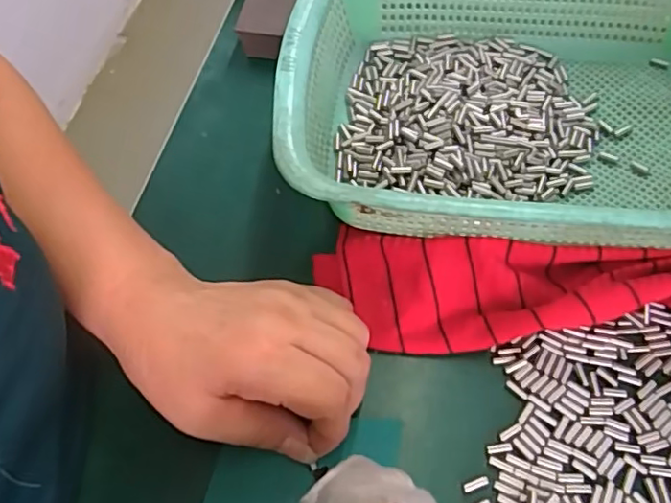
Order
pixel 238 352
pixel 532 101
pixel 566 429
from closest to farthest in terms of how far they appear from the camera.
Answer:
pixel 238 352, pixel 566 429, pixel 532 101

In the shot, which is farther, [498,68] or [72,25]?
[72,25]

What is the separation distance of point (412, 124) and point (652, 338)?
0.19m

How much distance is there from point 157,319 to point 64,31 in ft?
4.52

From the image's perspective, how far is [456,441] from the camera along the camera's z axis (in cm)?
31.5

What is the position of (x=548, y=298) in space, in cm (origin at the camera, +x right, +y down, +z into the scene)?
(11.8, 2.6, 32.2)

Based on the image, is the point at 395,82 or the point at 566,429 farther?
the point at 395,82

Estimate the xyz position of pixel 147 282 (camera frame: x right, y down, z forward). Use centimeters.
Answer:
(-9.6, 1.5, 31.3)

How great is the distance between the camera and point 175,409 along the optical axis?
0.29m

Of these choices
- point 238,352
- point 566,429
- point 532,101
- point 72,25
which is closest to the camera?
point 238,352

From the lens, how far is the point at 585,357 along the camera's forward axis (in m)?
0.33

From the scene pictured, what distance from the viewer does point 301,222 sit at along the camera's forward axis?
38.2 cm

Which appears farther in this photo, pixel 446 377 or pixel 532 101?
pixel 532 101

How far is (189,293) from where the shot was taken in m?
0.31

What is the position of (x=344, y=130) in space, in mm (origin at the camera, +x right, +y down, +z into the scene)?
(7, -82, 400)

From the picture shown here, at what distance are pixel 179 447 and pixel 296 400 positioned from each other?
0.08 meters

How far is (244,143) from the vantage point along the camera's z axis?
16.13 inches

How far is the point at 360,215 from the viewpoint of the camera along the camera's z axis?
348mm

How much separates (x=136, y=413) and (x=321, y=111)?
206 mm

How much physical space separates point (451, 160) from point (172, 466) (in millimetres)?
232

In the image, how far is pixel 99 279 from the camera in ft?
1.00

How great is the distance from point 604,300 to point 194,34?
1.43m

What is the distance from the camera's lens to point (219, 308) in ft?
0.98
